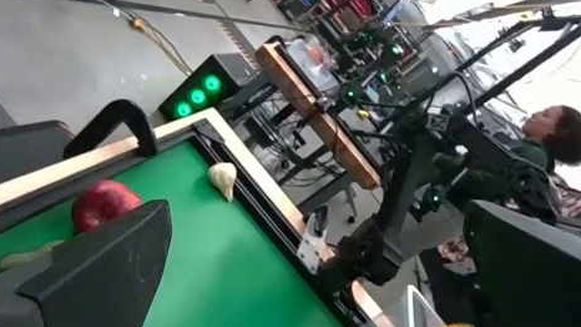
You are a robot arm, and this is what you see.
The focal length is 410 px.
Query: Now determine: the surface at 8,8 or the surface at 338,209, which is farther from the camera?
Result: The surface at 338,209, it's more distant.
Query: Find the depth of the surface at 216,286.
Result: About 1.8 feet.
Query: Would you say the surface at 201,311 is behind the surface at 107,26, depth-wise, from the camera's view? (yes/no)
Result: No
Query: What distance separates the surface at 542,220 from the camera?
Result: The surface at 542,220 sits about 1.8 feet away.
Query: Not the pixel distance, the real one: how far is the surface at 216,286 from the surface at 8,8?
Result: Around 6.8 feet, point to point.
